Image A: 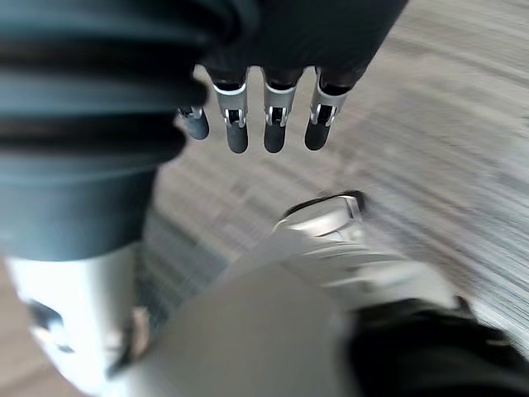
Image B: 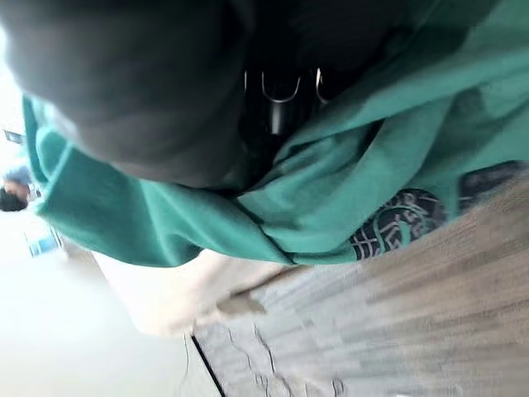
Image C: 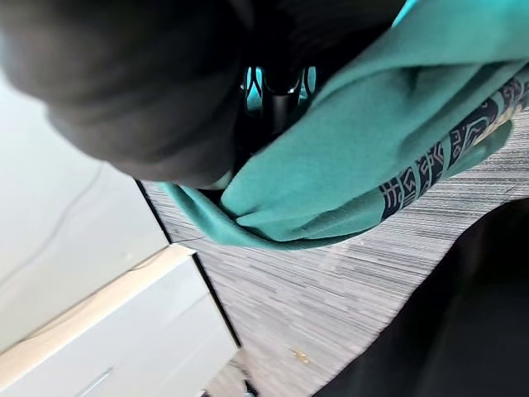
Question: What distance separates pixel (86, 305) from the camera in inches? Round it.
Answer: 51 inches

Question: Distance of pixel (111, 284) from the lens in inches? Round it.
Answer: 55 inches

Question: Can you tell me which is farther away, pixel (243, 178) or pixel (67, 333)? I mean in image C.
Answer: pixel (67, 333)

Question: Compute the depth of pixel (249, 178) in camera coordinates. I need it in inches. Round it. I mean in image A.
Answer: 28 inches

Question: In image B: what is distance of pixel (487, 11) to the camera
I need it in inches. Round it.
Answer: 3 inches

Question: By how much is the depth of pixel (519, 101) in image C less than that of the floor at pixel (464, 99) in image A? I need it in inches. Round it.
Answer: 16 inches

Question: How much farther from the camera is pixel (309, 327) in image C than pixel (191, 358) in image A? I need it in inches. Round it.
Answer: 42 inches

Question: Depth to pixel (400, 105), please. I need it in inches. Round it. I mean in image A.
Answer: 23 inches

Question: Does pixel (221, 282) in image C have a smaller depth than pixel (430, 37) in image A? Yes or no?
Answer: no

